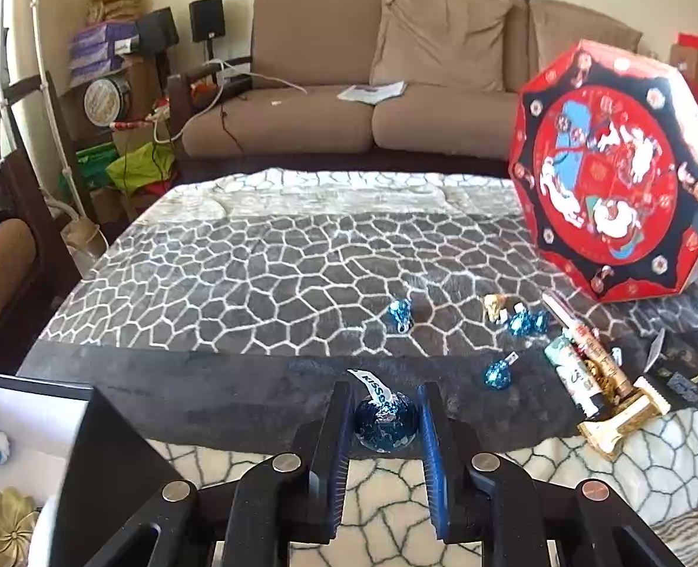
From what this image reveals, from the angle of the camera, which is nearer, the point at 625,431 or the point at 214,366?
the point at 625,431

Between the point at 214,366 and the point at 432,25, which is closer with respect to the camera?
the point at 214,366

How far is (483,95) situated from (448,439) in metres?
1.289

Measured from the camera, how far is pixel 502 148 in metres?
0.941

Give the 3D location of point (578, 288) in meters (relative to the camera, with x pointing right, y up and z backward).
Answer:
(0.249, -0.003, -0.341)

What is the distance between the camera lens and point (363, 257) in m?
0.400

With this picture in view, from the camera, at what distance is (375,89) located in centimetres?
115.8

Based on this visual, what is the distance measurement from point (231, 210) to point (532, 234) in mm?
412

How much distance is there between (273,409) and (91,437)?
0.494ft

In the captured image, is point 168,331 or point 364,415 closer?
point 364,415

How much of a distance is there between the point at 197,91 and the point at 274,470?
1.314 meters

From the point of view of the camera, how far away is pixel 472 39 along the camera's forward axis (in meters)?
1.121

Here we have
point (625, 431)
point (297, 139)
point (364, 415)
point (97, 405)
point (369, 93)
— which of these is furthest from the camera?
point (369, 93)

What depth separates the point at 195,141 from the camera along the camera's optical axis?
1.023 metres

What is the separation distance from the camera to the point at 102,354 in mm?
309

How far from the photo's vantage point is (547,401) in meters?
0.243

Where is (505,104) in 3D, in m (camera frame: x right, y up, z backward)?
(0.487, 0.588, -0.993)

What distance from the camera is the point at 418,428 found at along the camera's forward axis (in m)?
0.106

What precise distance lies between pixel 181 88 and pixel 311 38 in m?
0.597

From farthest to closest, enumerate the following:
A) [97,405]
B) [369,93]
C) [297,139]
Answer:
1. [369,93]
2. [297,139]
3. [97,405]

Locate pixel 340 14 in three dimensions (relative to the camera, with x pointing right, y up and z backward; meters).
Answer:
(-0.065, 1.092, -1.182)

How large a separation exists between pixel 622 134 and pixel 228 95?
51.79 inches

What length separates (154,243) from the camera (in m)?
0.459
